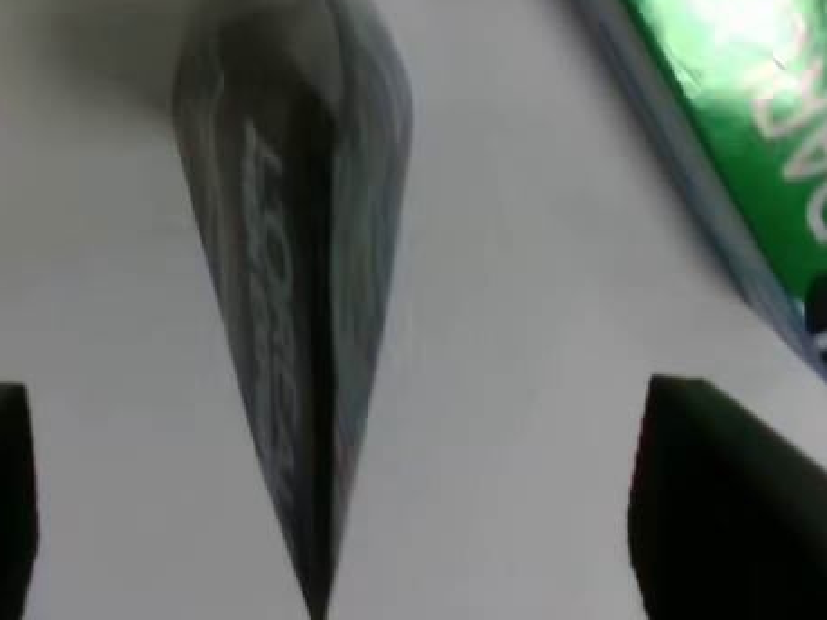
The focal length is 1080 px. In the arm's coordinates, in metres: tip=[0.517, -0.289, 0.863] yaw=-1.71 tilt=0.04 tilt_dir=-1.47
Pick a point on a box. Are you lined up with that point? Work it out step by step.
Box: at (706, 6)
Going straight down, the gripper lands at: (338, 389)
Error right in the image ≈ 0.074 m
Error up in the image ≈ 0.030 m
Image right, in the arm's axes = (cos(yaw), sin(yaw)) = (cos(-1.71), sin(-1.71)) = (-0.139, -0.990)
Image up, in the arm's axes = (-sin(yaw), cos(yaw)) = (0.990, -0.139)
Move = error right × image right + error up × image up = 0.074 × (-0.139, -0.990) + 0.030 × (0.990, -0.139) = (0.019, -0.077) m
Goal = tip + move = (0.517, -0.289) + (0.019, -0.077) = (0.536, -0.366) m
Distance to move = √(0.019² + (-0.077)²) = 0.079 m
Lined up (within 0.02 m)? 0.079 ≥ 0.02, so no
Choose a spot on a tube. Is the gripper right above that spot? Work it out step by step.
Tube: at (302, 275)
Going straight down, the gripper lands at: (338, 389)
Error right in the image ≈ -0.004 m
Error up in the image ≈ 0.017 m
Image right, in the arm's axes = (cos(yaw), sin(yaw)) = (cos(-1.71), sin(-1.71)) = (-0.139, -0.990)
Image up, in the arm's axes = (-sin(yaw), cos(yaw)) = (0.990, -0.139)
Move = error right × image right + error up × image up = -0.004 × (-0.139, -0.990) + 0.017 × (0.990, -0.139) = (0.017, 0.002) m
Goal = tip + move = (0.517, -0.289) + (0.017, 0.002) = (0.534, -0.287) m
Distance to move = √(0.017² + 0.002²) = 0.017 m
Lined up (within 0.02 m)? 0.017 < 0.02, so yes
